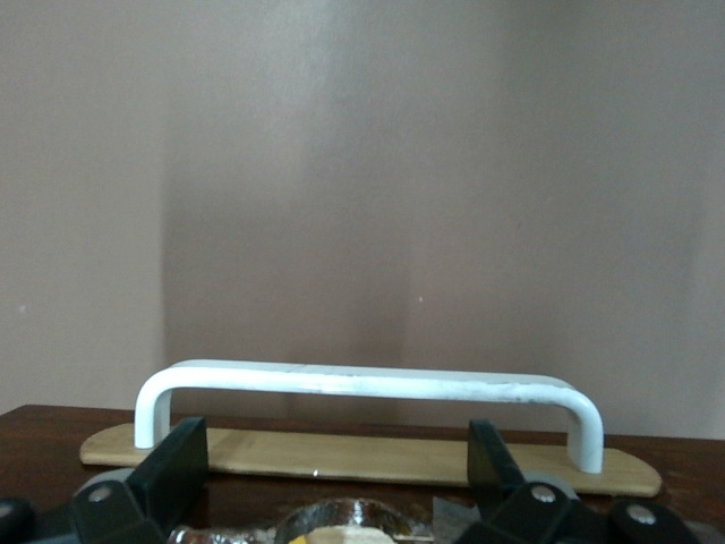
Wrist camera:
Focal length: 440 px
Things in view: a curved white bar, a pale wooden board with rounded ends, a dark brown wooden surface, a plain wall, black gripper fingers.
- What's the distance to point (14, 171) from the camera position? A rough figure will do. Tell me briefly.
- It's roughly 0.30 meters from the lens.
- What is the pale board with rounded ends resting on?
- A dark brown wooden surface
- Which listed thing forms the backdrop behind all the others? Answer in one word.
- Wall
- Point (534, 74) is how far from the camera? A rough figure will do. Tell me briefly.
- 0.28 meters.
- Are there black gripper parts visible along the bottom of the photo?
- Yes, on both sides
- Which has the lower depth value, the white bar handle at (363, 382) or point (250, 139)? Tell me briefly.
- It looks like the white bar handle at (363, 382) is nearer.
